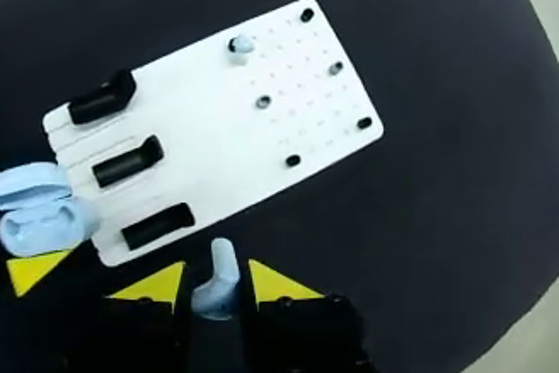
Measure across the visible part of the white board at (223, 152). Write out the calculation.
Actual size: about 15.7 cm
Endpoints: (176, 52), (249, 206)
Apparent size = sqrt((249 - 176)^2 + (206 - 52)^2) = 170 px
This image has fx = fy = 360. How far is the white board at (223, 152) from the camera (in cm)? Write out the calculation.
Distance = focal length * actual size / apparent size = 360 * 15.7 / 170 = 33.2 cm
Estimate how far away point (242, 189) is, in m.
0.320
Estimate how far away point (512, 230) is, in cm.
33.6
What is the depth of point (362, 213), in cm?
32.9
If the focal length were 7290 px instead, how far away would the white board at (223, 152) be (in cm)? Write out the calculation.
Distance = focal length * actual size / apparent size = 7290 * 15.7 / 170 = 673.3 cm
